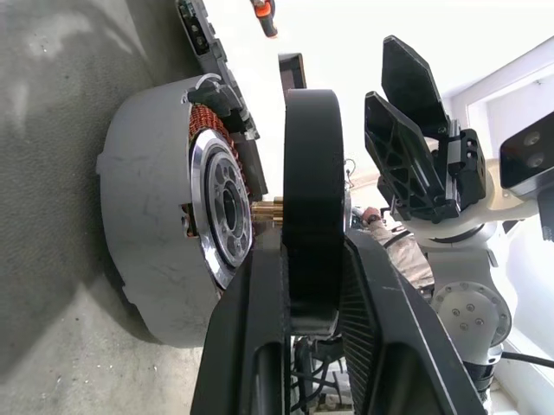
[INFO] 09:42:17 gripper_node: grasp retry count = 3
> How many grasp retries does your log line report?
The log line reports 3 grasp retries.
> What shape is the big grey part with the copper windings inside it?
It is a short, wide cylinder.
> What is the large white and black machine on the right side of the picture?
It is another robot arm with a black gripper.
> Find the distance between the spot at x=357, y=391 and the camera. I need it in centimeters. No need to be exact.
7 centimeters
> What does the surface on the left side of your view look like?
It is a plain grey surface with some lighter patches and shadows.
> Tell me if the spot at x=58, y=315 is nearer to the camera than 13 centimeters. Reply YES or NO.
YES
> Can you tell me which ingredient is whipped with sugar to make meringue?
Egg whites
